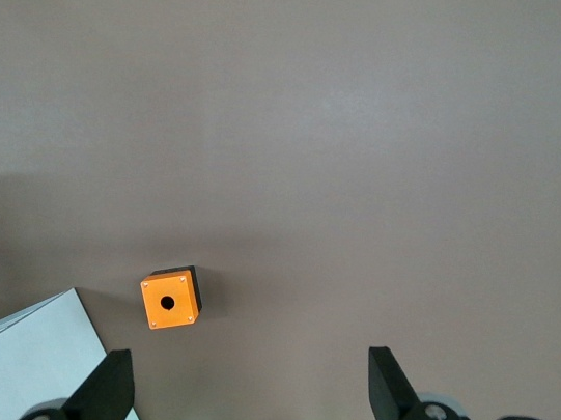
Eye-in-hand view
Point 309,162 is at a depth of 642 mm.
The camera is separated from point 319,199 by 649 mm.
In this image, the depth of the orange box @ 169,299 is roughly 622 mm.
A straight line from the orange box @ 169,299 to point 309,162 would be 307 mm long.
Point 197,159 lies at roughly 645 mm from the camera.
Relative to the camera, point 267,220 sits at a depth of 655 mm.
